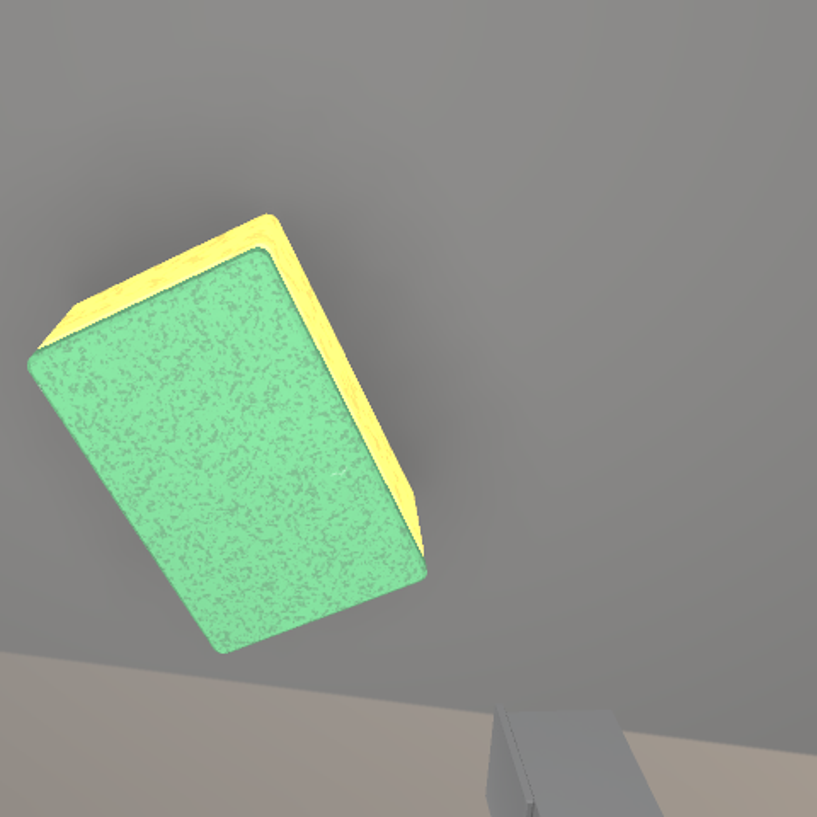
In this picture, point (169, 441) is left of the gripper or right?
Left
What planar move lines the claw up with point (63, 7), no forward motion?
3.8 cm to the left, 8.8 cm up
How far must the end effector move forward until its tips are level with the sponge?
8.8 cm
Gripper needs to go left or right to reach point (480, 749)?
Right
How deep is point (480, 749) relative to the fingertips, in the gripper's pointing direction?
12.7 cm
